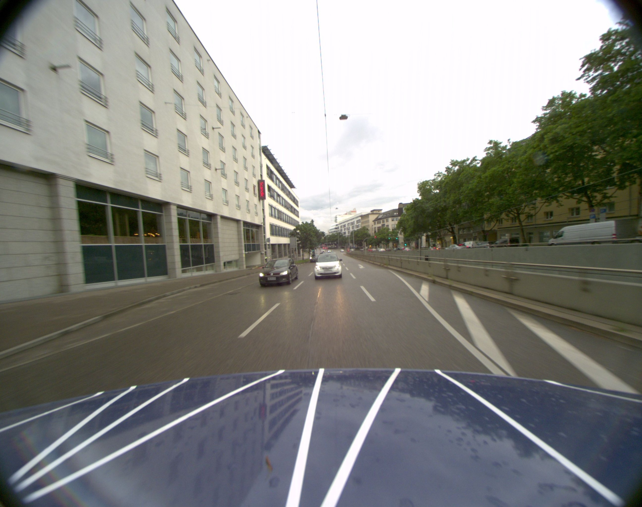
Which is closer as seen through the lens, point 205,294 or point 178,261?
point 205,294

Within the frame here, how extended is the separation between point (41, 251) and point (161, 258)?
6343 mm

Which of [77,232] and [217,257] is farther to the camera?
[217,257]

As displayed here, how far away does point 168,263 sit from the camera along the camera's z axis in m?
15.8

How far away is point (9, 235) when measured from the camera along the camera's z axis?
8.15 meters

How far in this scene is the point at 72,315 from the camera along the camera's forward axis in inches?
254

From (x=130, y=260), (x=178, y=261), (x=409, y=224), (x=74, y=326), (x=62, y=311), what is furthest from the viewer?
(x=409, y=224)

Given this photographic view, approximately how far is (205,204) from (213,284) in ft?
31.7

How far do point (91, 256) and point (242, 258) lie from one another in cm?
1706

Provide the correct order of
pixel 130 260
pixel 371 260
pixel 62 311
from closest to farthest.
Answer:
pixel 62 311 < pixel 130 260 < pixel 371 260

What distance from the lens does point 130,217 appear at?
661 inches

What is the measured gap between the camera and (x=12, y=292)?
26.7ft

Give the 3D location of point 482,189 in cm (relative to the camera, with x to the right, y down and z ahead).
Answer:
(2466, -1026, 3464)

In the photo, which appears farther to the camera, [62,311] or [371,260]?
[371,260]

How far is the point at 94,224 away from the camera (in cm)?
1276

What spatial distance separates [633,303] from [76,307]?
13.5 m

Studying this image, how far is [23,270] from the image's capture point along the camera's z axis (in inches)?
334

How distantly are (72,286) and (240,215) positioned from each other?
1867 centimetres

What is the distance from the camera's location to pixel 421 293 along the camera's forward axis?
26.5ft

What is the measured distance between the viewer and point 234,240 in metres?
26.7

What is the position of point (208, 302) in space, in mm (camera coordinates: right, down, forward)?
(-4476, 1809, 8863)

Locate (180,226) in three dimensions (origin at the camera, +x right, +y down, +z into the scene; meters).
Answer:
(-11.95, -2.50, 19.07)

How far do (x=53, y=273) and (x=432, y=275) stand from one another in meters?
16.6
